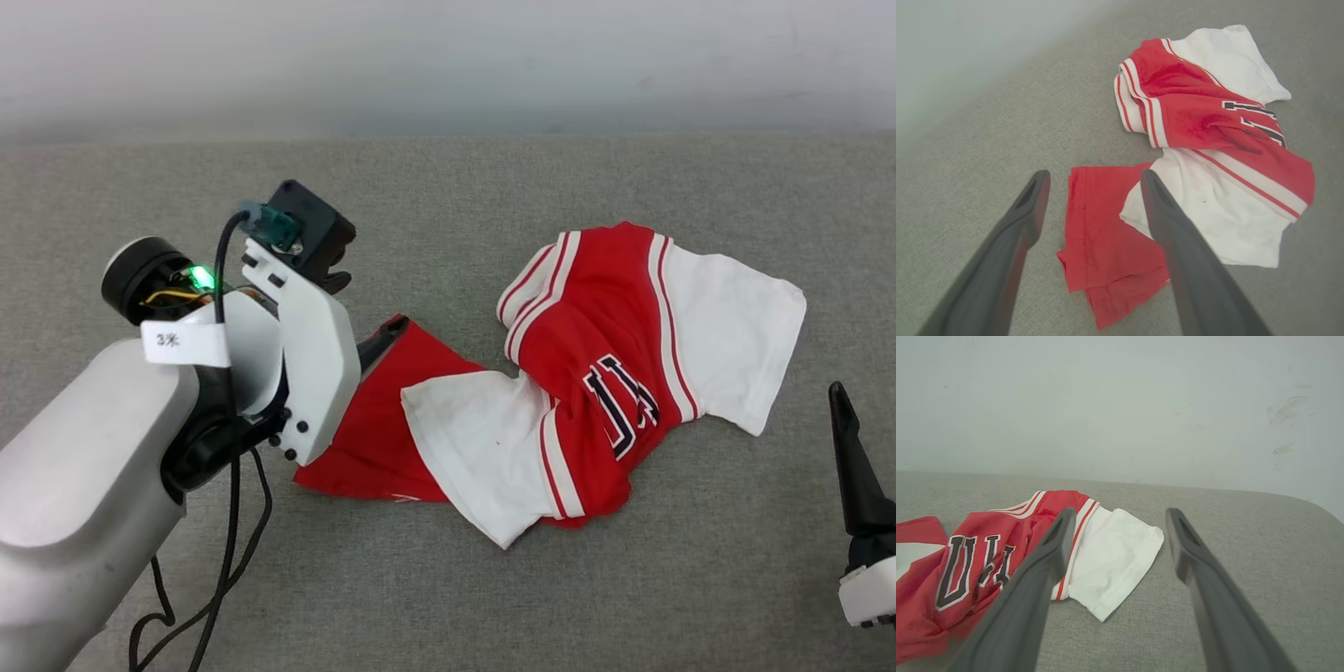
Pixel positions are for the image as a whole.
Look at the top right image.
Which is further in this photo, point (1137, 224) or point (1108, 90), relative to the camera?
point (1108, 90)

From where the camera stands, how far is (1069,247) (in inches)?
8.08

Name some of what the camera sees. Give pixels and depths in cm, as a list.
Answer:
- garment [1203,126]: 22.3 cm

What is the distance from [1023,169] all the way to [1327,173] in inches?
13.91

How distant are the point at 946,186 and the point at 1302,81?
484 millimetres

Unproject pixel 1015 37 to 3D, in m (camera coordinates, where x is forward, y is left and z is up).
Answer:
(0.455, 0.223, 0.278)

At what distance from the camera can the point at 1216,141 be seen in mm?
219

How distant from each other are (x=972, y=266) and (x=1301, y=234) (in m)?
0.299

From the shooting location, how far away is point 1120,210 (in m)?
0.220

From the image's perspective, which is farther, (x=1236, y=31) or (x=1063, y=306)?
(x=1236, y=31)

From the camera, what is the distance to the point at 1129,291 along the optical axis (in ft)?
0.684

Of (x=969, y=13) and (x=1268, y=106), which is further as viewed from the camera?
(x=969, y=13)

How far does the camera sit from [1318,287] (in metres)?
0.231

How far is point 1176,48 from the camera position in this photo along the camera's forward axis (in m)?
0.320

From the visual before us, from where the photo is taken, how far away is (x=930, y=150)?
0.941 feet

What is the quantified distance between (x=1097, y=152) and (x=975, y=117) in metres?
0.192

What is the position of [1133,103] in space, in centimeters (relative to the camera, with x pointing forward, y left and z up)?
(27.9, -1.5, 7.9)

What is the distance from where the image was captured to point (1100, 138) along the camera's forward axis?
0.907 ft
